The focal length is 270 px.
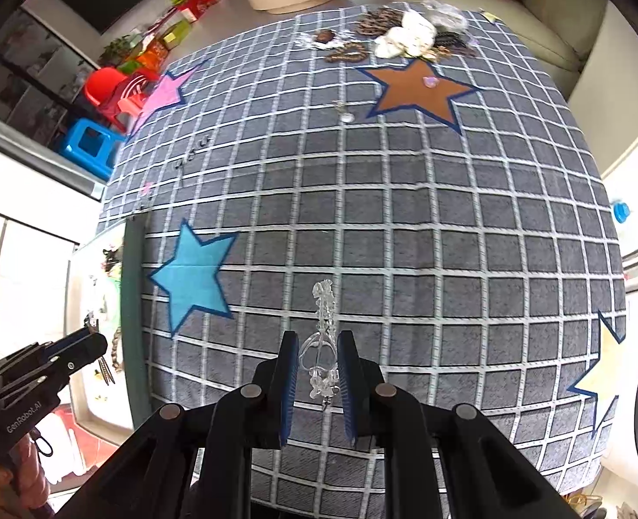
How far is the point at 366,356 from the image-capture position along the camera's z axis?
0.20 m

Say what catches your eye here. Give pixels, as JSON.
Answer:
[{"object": "clear bead bracelet", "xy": [323, 346]}]

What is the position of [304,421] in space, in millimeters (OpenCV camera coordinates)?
(-12, 139, 201)

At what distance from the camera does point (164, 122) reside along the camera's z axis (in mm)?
368

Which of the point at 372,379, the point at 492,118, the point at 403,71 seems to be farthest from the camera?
the point at 403,71

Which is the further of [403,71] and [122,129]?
[122,129]

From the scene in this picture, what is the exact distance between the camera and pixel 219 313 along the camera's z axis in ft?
0.81

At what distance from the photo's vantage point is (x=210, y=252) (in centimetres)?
26.7

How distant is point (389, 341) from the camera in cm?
20.3

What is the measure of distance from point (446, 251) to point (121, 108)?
6.446 ft

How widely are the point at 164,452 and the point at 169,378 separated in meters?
0.25

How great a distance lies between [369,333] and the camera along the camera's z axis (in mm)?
208

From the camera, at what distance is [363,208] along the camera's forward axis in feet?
0.78

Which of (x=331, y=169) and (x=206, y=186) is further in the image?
(x=206, y=186)

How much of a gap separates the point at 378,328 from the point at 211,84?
1.486 feet

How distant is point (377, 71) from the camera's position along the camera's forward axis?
279 mm

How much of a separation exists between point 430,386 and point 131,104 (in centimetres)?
196.6

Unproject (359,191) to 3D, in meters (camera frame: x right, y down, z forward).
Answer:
(0.037, -0.063, 0.241)
